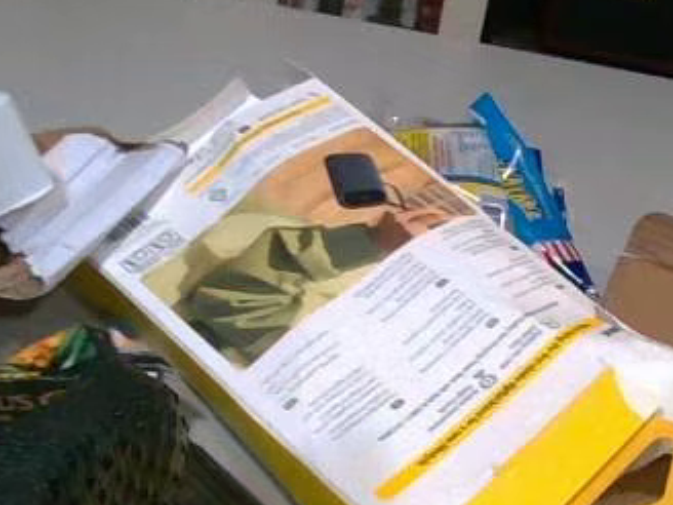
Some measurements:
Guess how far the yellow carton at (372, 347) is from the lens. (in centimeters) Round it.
22 cm
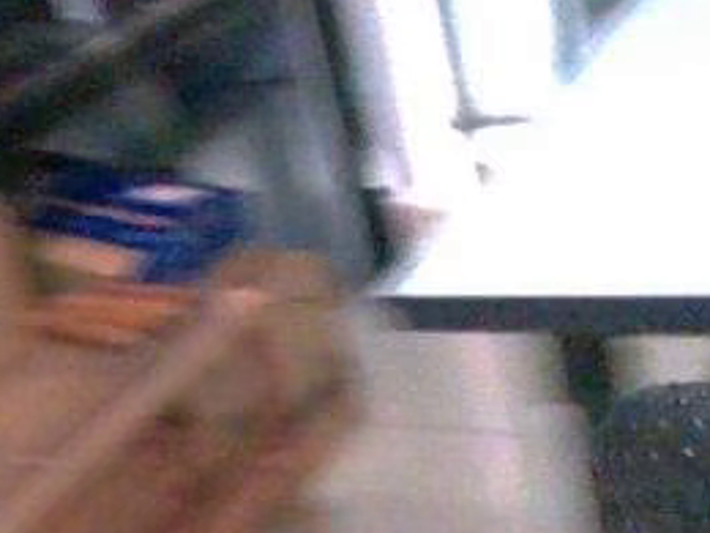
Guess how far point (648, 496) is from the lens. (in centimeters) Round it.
10 cm
